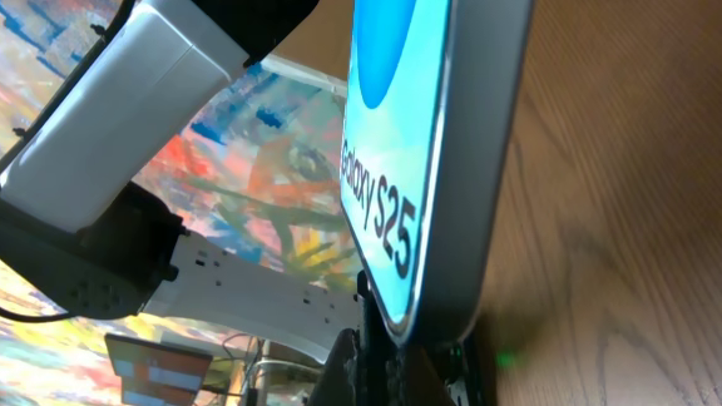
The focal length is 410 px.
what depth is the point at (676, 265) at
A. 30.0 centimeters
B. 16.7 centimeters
A.

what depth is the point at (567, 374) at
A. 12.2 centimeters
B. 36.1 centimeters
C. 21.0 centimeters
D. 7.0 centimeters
B.

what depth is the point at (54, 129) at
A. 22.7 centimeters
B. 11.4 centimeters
A.

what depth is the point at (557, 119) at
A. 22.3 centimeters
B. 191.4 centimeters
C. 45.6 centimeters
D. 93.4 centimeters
C.

